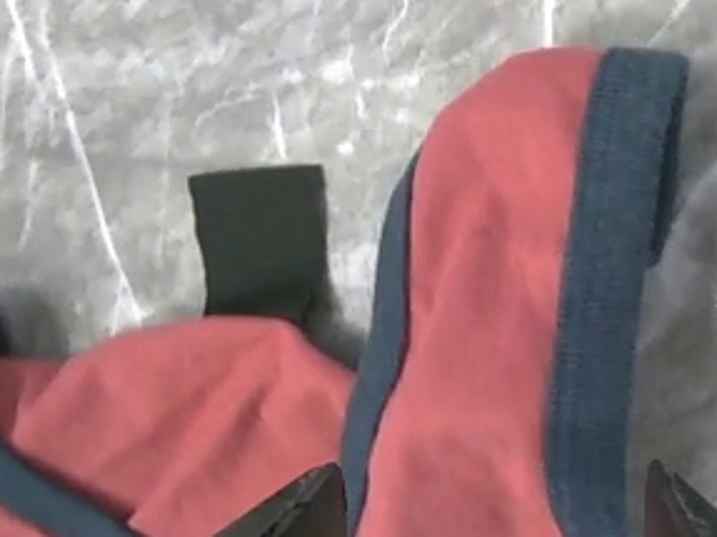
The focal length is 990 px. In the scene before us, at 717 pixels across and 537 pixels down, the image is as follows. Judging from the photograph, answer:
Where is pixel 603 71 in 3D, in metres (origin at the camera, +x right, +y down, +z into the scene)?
(0.048, -0.039, 0.193)

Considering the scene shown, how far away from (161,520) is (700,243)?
0.166 m

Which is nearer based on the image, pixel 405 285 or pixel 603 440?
pixel 603 440

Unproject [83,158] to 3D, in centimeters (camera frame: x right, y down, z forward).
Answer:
(-7.6, -3.0, 29.8)

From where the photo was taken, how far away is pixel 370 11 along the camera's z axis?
24.8 centimetres

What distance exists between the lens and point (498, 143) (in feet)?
0.652

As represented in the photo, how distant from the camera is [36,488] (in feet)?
0.912

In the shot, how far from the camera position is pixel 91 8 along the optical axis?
29.7 centimetres

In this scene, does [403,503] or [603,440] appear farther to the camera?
[403,503]

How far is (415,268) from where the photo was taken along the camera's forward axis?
20.8 cm

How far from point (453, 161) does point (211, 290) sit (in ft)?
0.307

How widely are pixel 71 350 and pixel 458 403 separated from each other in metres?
0.147

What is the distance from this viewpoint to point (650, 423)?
20.8cm

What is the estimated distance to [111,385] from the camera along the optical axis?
0.272 m

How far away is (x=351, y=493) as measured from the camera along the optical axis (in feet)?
0.700

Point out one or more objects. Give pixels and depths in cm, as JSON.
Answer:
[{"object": "flat strap", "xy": [568, 278], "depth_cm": 18.5}]

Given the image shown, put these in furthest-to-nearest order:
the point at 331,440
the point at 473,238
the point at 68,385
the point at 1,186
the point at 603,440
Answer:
the point at 1,186, the point at 68,385, the point at 331,440, the point at 473,238, the point at 603,440

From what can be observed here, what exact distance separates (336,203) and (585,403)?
0.315 ft
